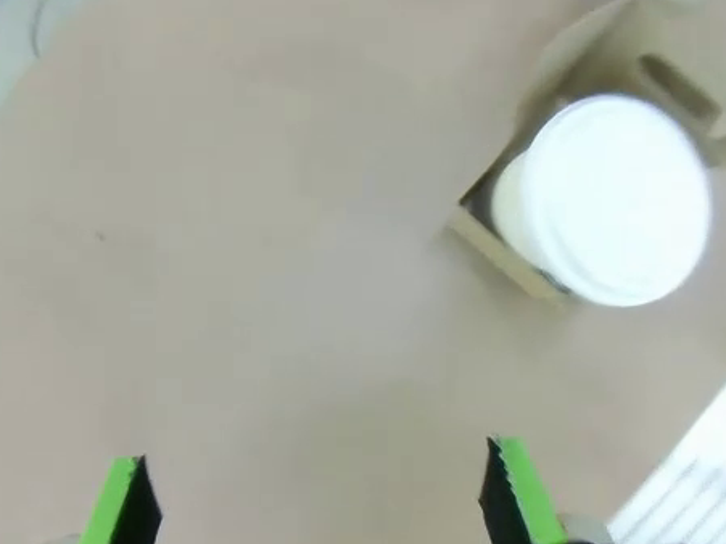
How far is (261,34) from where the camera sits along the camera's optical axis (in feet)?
1.403

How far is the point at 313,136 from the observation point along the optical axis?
42.1 cm

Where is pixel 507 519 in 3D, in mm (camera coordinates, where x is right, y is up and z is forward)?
(33, -54, 119)

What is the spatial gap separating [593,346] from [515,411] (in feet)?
0.239

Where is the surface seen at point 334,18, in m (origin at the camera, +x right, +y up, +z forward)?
(-0.019, 0.197, 0.424)

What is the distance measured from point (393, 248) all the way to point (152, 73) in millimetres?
240

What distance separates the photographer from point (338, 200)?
1.367 feet

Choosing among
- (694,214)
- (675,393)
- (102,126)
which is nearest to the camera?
(694,214)

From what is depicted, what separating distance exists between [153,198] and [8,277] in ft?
0.502

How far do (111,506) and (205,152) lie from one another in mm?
351

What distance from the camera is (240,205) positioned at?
0.422 meters

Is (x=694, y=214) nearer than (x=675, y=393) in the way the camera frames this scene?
Yes

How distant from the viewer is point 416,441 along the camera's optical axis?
40.3cm

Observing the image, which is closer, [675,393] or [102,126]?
[675,393]

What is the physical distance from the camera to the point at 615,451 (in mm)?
392

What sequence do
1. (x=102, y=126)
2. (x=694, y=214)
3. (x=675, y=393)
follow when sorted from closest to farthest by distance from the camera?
(x=694, y=214) → (x=675, y=393) → (x=102, y=126)

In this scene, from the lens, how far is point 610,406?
394 mm

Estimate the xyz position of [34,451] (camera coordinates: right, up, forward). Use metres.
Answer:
(-0.278, -0.151, 0.424)

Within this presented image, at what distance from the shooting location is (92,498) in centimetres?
41.9

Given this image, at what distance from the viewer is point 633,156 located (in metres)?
0.231

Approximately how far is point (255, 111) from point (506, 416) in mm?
289

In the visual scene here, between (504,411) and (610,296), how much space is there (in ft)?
0.615
